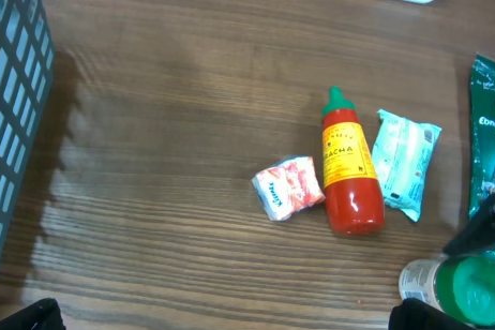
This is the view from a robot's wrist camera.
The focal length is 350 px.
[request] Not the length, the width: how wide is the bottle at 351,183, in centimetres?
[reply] That'd be about 5.0 cm.
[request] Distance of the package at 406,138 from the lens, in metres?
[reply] Roughly 0.416 m.
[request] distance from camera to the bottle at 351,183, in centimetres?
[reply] 36.5 cm from the camera.
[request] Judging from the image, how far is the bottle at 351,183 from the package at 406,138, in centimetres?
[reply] About 11.3 cm apart.
